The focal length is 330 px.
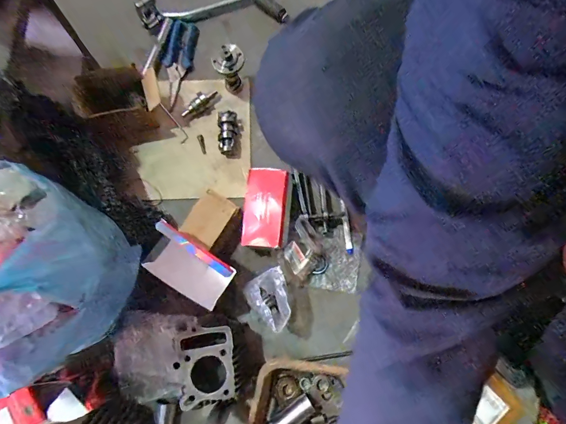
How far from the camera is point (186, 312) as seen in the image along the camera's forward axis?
0.525 metres

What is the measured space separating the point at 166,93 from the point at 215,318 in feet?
1.369

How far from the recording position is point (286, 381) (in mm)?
525

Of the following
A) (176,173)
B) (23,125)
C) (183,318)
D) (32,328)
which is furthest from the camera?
(176,173)

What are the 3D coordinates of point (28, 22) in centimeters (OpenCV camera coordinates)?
(-37.8, -28.1, 48.6)

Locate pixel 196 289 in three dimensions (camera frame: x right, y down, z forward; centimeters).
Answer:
(-15.0, 13.5, 57.2)

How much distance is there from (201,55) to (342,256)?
46.4 centimetres

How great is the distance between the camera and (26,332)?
276 mm

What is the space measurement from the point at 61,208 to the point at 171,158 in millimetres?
262

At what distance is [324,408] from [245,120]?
507 millimetres

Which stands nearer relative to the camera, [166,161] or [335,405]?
[335,405]

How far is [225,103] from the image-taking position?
0.604 m

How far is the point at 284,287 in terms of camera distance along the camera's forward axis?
46.6 centimetres

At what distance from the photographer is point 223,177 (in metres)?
0.596

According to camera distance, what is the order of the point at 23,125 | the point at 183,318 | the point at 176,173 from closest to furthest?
the point at 23,125 → the point at 183,318 → the point at 176,173

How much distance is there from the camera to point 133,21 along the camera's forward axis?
2.016ft

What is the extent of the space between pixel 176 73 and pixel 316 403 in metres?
0.623

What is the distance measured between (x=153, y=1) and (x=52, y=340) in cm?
60.7

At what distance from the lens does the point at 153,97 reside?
600mm

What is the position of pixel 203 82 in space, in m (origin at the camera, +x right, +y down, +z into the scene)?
(-0.151, -0.247, 0.623)

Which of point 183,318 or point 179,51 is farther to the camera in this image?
point 179,51

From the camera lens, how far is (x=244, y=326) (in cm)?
54.2

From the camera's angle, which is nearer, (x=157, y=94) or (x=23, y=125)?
(x=23, y=125)
